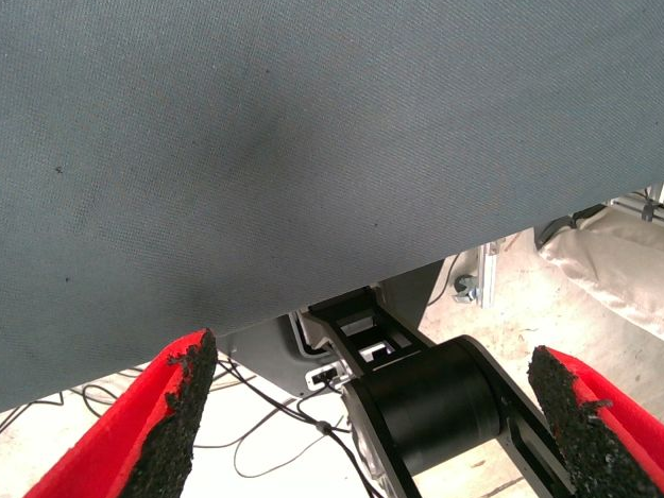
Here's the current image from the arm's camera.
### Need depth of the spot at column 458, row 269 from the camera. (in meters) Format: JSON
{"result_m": 1.316}

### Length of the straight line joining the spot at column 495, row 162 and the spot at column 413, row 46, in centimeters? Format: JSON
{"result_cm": 6.2}

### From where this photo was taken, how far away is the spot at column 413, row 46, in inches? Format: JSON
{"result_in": 5.7}

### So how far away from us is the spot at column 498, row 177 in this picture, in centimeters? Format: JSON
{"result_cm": 17.9}

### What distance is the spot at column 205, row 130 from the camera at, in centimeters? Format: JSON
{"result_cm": 13.5}

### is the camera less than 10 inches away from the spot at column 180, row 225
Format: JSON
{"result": true}

